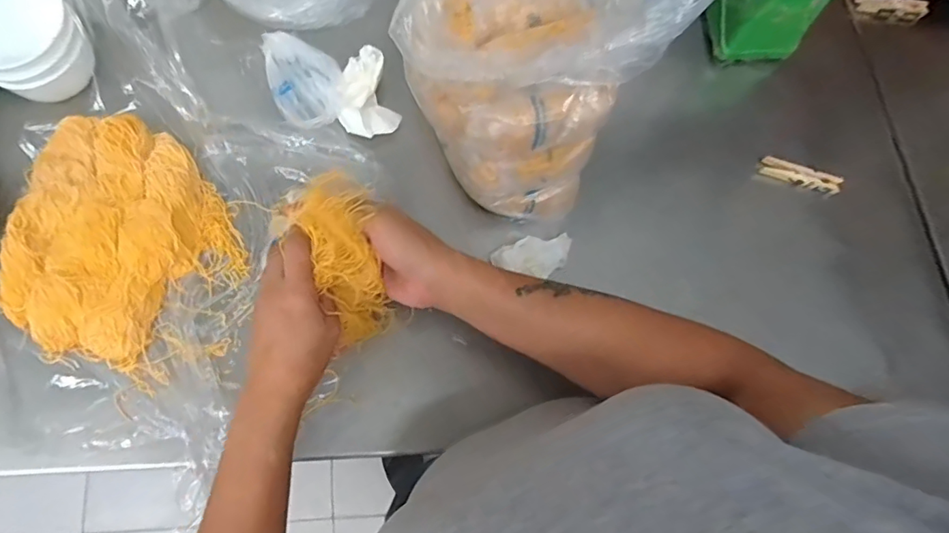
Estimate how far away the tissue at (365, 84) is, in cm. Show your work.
Opposite edges: (369, 44), (369, 138)
Physical span ≈ 9.7 cm
Apparent span = 138 - 44 = 94 px
Focal length ≈ 520 px
Distance = focal length · physical span / apparent span = 520 · 9.7 / 94 = 53.7 cm
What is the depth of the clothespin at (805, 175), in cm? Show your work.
Opposite edges: (758, 163), (841, 189)
Physical span ≈ 8.5 cm
Apparent span = √((841 - 758)² + (189 - 163)²) = 87 px
Distance = focal length · physical span / apparent span = 520 · 8.5 / 87 = 50.8 cm
